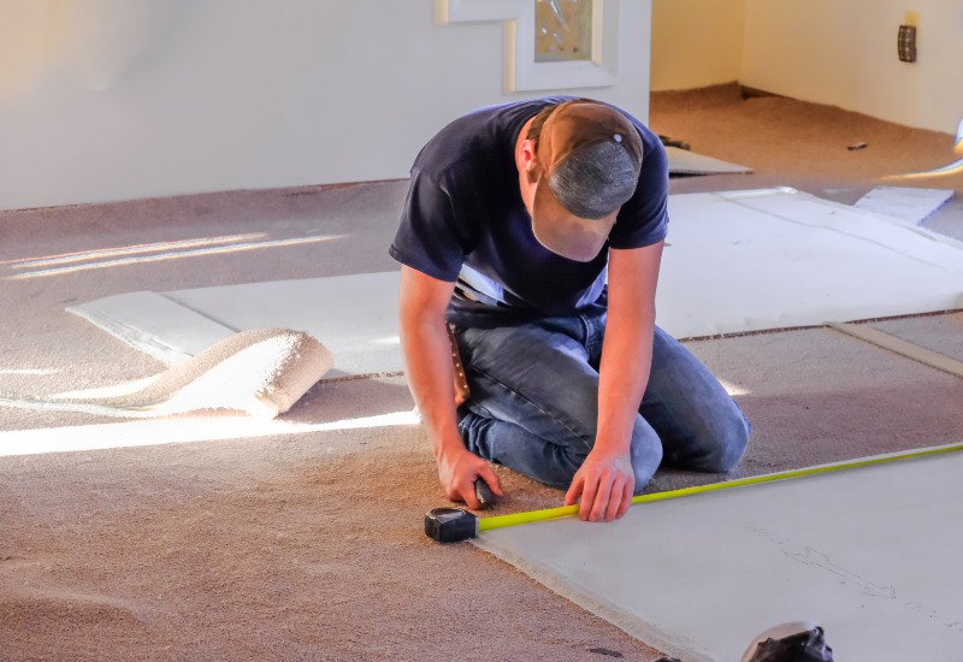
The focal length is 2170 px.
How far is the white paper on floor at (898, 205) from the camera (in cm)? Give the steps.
Endpoints: (854, 205), (954, 191)
Actual size ≈ 29.3 cm
Size in pixels = √((954 − 854)² + (205 − 191)²) = 101 px
Distance from the camera = focal length × actual size / size in pixels = 2170 × 29.3 / 101 = 629.5 cm
